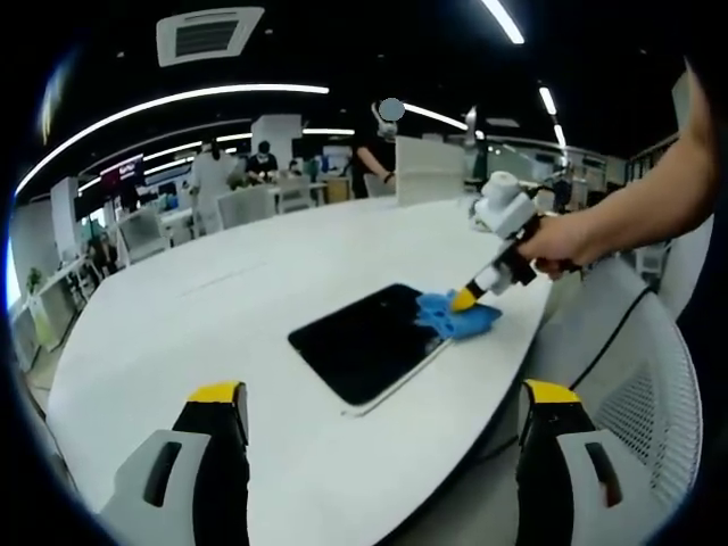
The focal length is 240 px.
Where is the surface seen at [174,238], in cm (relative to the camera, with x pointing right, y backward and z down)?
(-214.0, -186.8, -42.0)

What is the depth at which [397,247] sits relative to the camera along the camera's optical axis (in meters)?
0.642

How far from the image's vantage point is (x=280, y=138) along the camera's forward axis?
14.305 feet

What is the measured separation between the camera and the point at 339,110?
440.2 centimetres

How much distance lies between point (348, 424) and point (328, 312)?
20.4cm

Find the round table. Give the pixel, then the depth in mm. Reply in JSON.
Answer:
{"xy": [228, 330], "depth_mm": 328}

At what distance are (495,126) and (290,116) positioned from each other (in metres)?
4.499

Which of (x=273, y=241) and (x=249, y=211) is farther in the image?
(x=249, y=211)

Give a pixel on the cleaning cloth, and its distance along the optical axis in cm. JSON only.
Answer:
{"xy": [461, 315], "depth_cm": 32.0}

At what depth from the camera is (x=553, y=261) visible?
0.804ft

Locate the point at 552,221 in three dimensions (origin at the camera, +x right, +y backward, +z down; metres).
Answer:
(0.212, -0.229, -0.068)

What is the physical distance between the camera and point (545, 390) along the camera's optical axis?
0.080 meters

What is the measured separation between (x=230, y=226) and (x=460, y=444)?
78.86 inches

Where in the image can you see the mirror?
(370, 341)

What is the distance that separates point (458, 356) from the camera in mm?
282

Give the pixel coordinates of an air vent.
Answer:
(208, 33)

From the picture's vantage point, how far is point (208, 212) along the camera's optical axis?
192.7cm

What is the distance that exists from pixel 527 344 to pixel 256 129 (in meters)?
5.690

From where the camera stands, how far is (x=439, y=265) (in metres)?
0.534

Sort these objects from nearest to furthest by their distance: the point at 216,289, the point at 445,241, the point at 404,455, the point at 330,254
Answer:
the point at 404,455 → the point at 216,289 → the point at 330,254 → the point at 445,241

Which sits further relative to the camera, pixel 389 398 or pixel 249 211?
pixel 249 211
